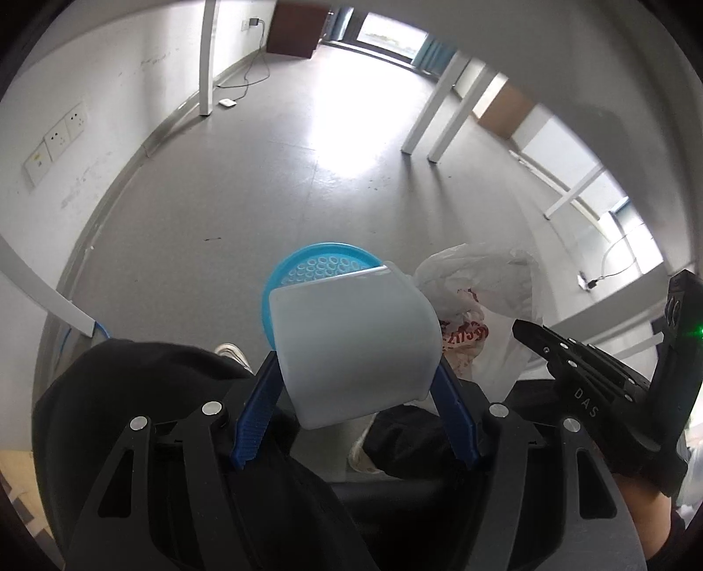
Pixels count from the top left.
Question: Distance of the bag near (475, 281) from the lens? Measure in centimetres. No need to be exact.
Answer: About 17 cm.

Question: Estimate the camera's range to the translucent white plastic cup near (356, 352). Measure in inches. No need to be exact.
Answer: It's roughly 4 in from the lens.

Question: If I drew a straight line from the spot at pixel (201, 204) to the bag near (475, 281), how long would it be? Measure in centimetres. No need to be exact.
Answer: It comes to 86 cm.

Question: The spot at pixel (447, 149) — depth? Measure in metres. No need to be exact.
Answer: Close to 1.39 m.

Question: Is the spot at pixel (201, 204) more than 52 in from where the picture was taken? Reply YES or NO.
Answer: NO

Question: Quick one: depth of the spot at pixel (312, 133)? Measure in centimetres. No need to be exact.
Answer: About 107 cm.

